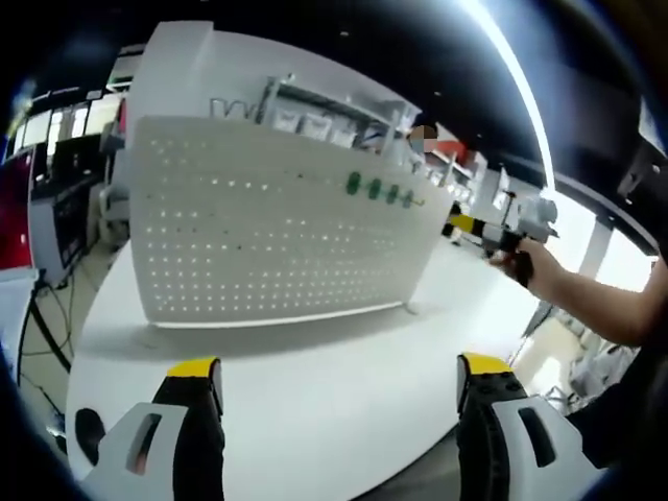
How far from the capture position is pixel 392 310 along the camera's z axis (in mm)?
635

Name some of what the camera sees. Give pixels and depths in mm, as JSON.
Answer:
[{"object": "upright pegboard", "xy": [261, 230], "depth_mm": 345}]

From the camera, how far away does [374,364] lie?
1.387 feet

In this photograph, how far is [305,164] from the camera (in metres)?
0.325

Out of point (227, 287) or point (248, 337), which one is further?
point (248, 337)

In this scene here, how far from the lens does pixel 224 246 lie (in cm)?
32.5

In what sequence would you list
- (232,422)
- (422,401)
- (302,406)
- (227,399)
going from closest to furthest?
(232,422) → (227,399) → (302,406) → (422,401)

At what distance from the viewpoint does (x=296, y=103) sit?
7.267ft

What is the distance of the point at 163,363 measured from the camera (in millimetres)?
259

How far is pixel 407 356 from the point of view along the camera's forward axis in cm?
46.6

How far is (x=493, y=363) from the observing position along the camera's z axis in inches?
3.15

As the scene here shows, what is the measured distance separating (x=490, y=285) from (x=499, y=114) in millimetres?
3061

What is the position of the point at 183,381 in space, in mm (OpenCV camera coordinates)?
(-69, 56, 69)

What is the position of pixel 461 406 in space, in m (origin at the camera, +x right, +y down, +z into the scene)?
(0.055, 0.067, 0.069)

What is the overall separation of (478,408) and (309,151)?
0.354 metres

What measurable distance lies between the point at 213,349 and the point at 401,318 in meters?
0.492

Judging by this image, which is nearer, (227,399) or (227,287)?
(227,399)

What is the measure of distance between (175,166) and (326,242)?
0.295 metres
